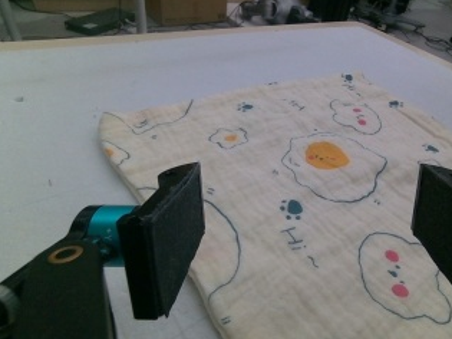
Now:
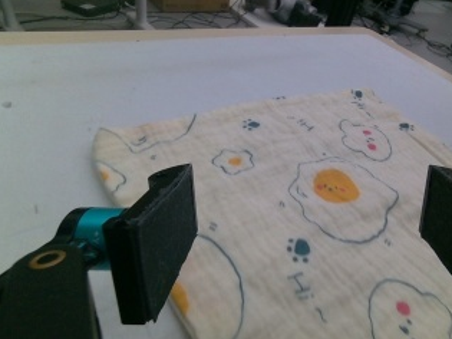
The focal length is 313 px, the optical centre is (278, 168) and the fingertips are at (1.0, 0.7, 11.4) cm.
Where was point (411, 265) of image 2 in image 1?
[400, 220]
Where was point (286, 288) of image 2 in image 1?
[280, 240]
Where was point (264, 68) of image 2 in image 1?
[257, 59]
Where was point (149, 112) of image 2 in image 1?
[149, 99]
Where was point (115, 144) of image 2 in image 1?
[119, 126]
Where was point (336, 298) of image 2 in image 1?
[327, 247]
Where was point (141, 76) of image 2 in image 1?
[141, 71]
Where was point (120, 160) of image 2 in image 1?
[123, 139]
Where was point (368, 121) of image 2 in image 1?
[358, 100]
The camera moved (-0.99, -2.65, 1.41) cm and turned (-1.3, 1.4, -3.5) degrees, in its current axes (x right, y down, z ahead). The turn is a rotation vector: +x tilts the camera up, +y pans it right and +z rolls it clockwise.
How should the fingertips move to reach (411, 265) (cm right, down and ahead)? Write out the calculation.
Match in image 1: (400, 220)
Lens distortion: small
Corrected for the turn = (400, 220) rotated by (1.3, -1.4, 3.5) degrees = (388, 219)
Disparity in y = 219 − 265 = -46 px
Pixels from centre = 219 − 168 = 51 px
Depth = (focal length × move down − pixels from centre × move ahead) / disparity = (313 × (-2.65) − 51 × 1.41) / (-46) = (-829.45 − 71.91) / (-46) = -901.36 / (-46) = 19.6 cm
Right of the camera = (x − centre x) × depth / focal length = (411 − 278) × 19.6 / 313 = 8.3 cm
Down from the camera = (y − centre y) × depth / focal length = (265 − 168) × 19.6 / 313 = 6.1 cm
Offset = (right, down, depth) − fingertips = (8.3, 6.1, 19.6) − (1.0, 0.7, 11.4) = (7.3, 5.4, 8.2) cm
Would closing now pinch that exact spot? no
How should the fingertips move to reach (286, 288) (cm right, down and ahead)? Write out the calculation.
Match in image 1: (280, 240)
Lens distortion: small
Corrected for the turn = (280, 240) rotated by (1.3, -1.4, 3.5) degrees = (268, 232)
Disparity in y = 232 − 288 = -56 px
Pixels from centre = 232 − 168 = 64 px
Depth = (focal length × move down − pixels from centre × move ahead) / disparity = (313 × (-2.65) − 64 × 1.41) / (-56) = (-829.45 − 90.24) / (-56) = -919.69 / (-56) = 16.4 cm
Right of the camera = (x − centre x) × depth / focal length = (286 − 278) × 16.4 / 313 = 0.4 cm
Down from the camera = (y − centre y) × depth / focal length = (288 − 168) × 16.4 / 313 = 6.3 cm
Offset = (right, down, depth) − fingertips = (0.4, 6.3, 16.4) − (1.0, 0.7, 11.4) = (-0.6, 5.6, 5.0) cm
Would closing now pinch that exact spot? no
